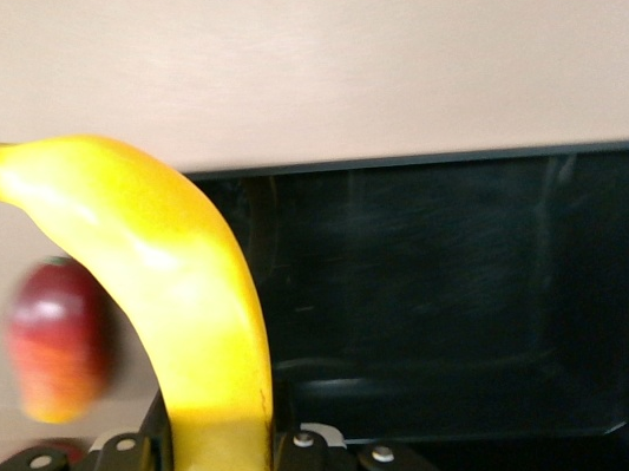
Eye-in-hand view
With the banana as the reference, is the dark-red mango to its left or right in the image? left
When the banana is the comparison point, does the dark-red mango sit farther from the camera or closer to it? farther
